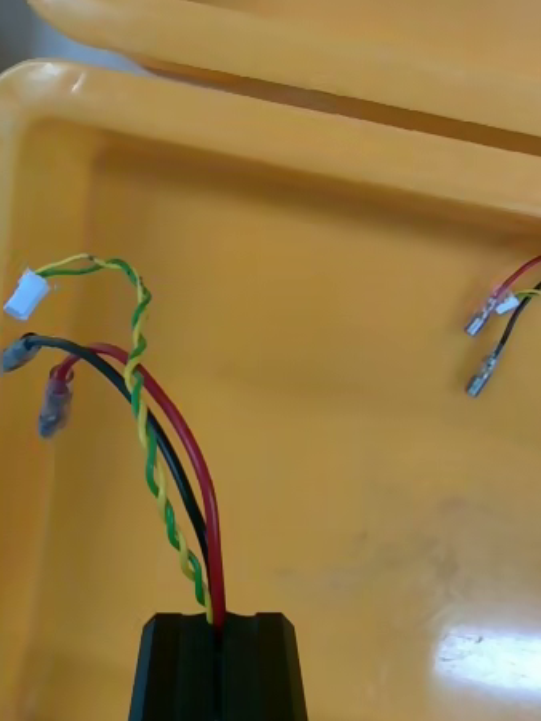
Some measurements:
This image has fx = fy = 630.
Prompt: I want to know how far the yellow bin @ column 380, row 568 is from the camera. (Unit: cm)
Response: about 27 cm

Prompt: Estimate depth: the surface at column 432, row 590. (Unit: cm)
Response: about 27 cm

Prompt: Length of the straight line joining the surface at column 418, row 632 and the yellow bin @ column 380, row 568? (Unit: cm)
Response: about 4 cm

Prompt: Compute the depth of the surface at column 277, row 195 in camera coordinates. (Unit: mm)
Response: about 228 mm

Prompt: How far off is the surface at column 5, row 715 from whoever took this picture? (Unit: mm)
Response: about 277 mm

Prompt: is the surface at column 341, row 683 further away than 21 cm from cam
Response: yes

